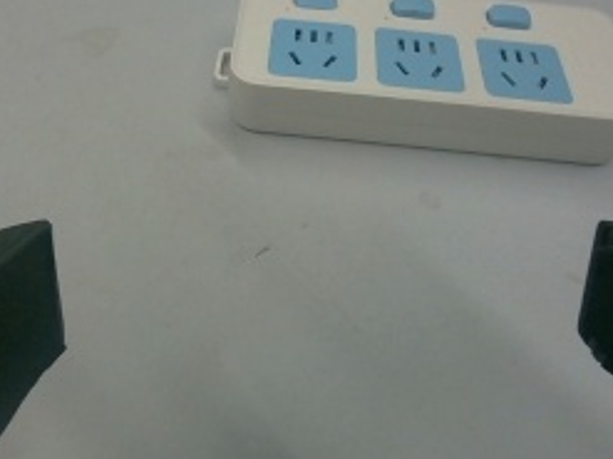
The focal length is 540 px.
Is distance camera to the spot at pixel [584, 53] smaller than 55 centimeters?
Yes.

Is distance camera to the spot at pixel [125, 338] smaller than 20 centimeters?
Yes.

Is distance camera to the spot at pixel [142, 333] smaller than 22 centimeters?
Yes.

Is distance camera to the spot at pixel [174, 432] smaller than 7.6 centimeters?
No.

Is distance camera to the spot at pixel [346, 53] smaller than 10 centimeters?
No.

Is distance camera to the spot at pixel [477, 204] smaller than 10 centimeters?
No.

